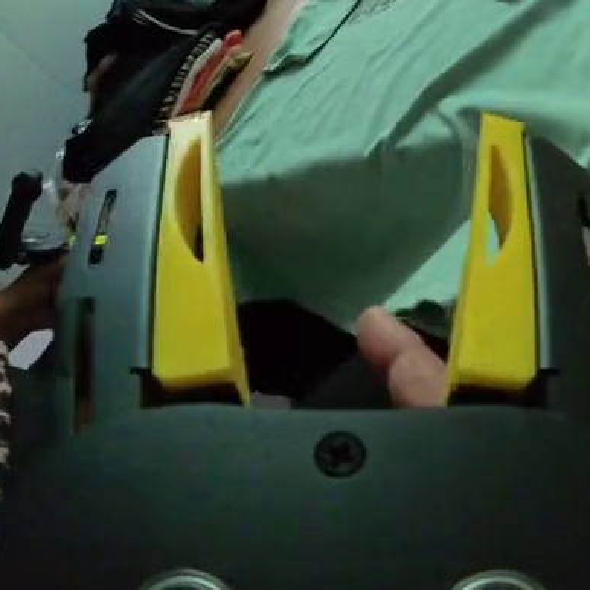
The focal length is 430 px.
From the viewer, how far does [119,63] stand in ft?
3.920

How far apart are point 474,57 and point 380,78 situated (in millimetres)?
128

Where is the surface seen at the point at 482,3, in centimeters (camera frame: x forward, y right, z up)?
(35.7, 20.8, 30.9)

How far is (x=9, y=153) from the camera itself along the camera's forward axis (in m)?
1.896

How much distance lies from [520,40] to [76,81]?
2.401m

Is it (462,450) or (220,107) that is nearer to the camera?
(462,450)

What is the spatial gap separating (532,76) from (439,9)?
0.740 ft

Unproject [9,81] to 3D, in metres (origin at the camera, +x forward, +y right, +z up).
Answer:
(1.798, -1.562, 0.959)

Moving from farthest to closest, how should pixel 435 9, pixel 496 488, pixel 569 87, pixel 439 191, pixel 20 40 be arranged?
pixel 20 40 → pixel 435 9 → pixel 439 191 → pixel 569 87 → pixel 496 488

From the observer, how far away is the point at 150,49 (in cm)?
114.5

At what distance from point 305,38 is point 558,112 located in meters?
0.554

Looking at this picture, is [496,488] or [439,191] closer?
[496,488]

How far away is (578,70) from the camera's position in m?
0.237

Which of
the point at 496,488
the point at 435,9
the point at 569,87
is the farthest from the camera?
the point at 435,9

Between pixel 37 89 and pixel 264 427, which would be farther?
pixel 37 89

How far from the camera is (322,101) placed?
19.67 inches

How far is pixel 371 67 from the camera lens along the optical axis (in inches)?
17.95

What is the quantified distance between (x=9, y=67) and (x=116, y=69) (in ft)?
3.830

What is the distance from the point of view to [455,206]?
0.317 meters

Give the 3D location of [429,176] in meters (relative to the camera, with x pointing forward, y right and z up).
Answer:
(0.329, 0.111, 0.094)

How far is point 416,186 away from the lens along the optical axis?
0.341m

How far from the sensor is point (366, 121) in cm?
40.6

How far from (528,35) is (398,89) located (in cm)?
14.7
